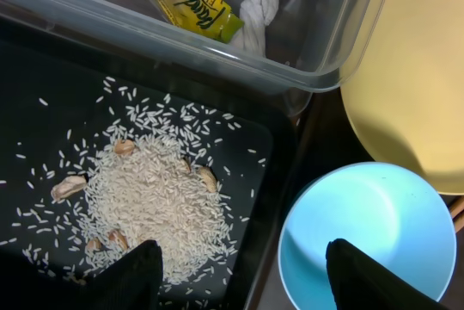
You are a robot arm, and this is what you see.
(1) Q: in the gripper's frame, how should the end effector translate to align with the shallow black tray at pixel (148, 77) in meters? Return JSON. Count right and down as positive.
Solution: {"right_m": -0.071, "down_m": -0.033}
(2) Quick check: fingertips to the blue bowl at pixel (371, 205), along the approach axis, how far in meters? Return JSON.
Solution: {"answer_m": 0.118}
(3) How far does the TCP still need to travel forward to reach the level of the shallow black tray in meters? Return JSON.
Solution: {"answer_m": 0.145}
